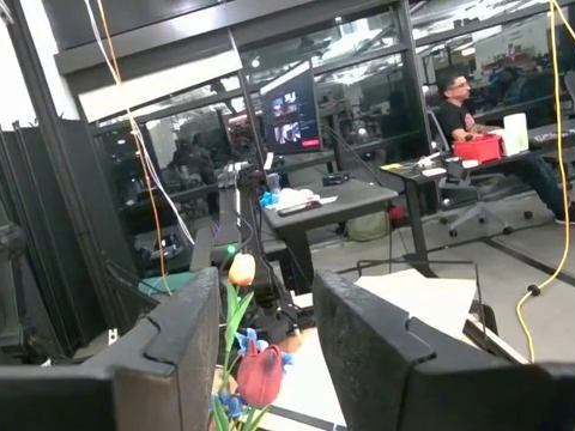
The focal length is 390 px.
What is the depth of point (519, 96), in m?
3.33
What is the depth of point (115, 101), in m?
3.52
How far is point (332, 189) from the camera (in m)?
1.64
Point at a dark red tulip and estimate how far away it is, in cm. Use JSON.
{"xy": [260, 370], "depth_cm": 30.3}
